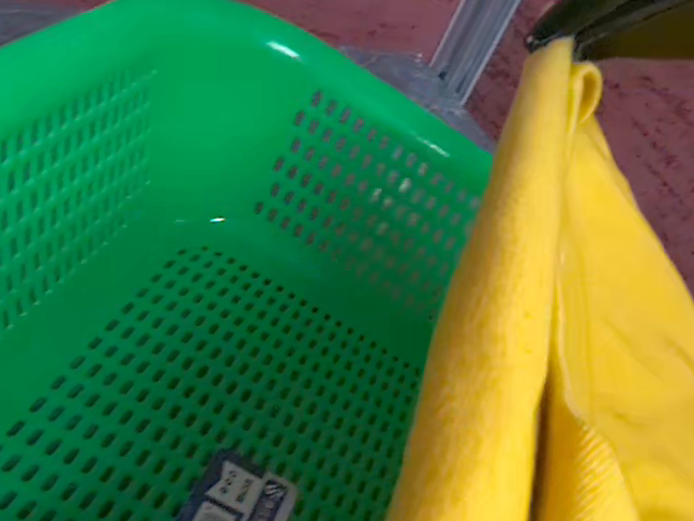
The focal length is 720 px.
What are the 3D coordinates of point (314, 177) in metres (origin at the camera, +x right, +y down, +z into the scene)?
(-0.013, -0.037, 0.376)

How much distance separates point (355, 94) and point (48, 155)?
13.9cm

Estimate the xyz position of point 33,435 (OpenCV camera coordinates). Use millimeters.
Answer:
(-107, 60, 277)

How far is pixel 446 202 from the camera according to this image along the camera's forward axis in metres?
0.365

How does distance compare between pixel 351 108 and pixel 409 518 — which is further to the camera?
pixel 351 108

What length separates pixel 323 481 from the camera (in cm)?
30.4

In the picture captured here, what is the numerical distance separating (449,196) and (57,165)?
17.1 cm

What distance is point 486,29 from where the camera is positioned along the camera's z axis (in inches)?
26.76

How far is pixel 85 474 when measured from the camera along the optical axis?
27.5 cm

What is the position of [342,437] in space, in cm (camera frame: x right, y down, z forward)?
(0.0, 7.5, 32.5)

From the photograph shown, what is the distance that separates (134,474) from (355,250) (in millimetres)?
155

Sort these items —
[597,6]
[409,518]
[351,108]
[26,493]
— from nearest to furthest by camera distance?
[409,518], [597,6], [26,493], [351,108]

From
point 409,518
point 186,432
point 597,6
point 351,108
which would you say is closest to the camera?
point 409,518

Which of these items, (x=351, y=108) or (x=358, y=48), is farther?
(x=358, y=48)

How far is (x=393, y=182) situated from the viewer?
36.8 centimetres

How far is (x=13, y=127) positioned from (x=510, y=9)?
515 millimetres

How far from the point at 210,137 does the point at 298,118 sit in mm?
41

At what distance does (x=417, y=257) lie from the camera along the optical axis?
377 mm

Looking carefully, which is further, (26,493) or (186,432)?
(186,432)

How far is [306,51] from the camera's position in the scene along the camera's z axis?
357 mm

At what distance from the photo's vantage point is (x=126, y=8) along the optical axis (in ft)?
1.027

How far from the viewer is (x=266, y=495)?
0.946ft
